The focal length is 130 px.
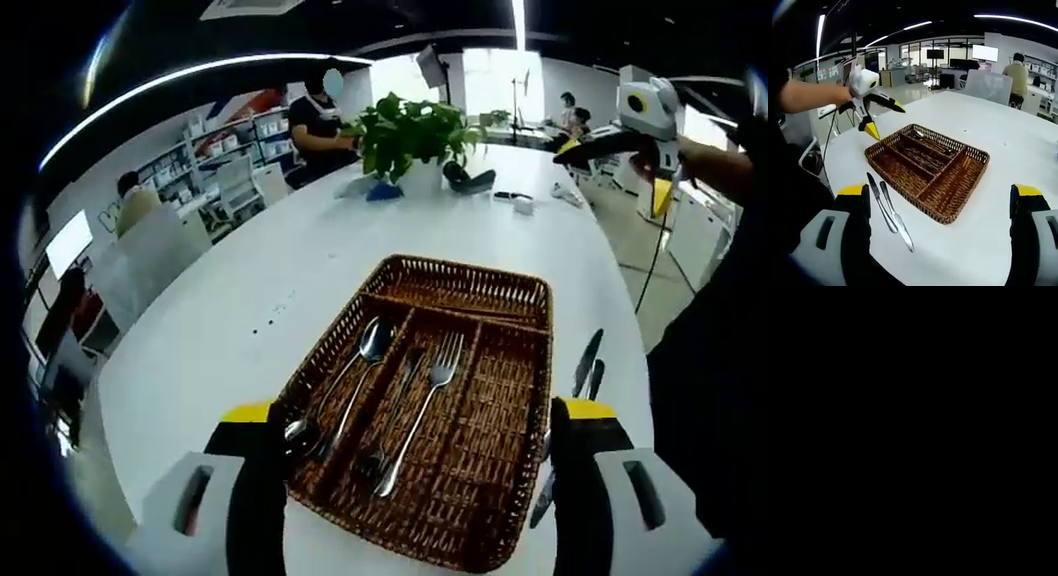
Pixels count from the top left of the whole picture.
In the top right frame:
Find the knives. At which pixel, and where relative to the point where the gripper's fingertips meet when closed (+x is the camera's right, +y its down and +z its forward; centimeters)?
(889, 210), offset (-10.6, 12.8, 16.3)

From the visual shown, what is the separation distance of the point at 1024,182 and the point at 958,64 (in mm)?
4847

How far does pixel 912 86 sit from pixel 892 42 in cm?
310.9

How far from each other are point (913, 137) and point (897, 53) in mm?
6829

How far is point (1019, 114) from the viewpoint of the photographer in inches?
26.35

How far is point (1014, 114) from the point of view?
67.1 cm

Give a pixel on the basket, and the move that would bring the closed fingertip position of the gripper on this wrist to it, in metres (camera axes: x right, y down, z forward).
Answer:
[973,156], offset (0.163, 0.004, 0.271)

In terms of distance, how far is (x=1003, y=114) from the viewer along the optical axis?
0.686 metres

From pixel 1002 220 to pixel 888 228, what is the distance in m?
0.283

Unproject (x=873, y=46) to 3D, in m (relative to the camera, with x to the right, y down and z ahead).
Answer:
(-2.493, -4.909, 4.920)

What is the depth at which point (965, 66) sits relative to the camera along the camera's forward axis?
3.642 metres

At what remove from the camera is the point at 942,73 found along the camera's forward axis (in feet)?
13.368

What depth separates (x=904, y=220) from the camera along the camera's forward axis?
266 millimetres

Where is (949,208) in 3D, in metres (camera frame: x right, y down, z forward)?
(0.079, 0.167, 0.281)

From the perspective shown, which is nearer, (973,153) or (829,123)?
(973,153)

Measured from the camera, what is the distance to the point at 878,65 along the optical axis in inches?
211.72

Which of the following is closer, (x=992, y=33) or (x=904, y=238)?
(x=904, y=238)

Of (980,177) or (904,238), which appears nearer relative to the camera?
(904,238)

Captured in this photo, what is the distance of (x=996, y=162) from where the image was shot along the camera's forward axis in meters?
0.390
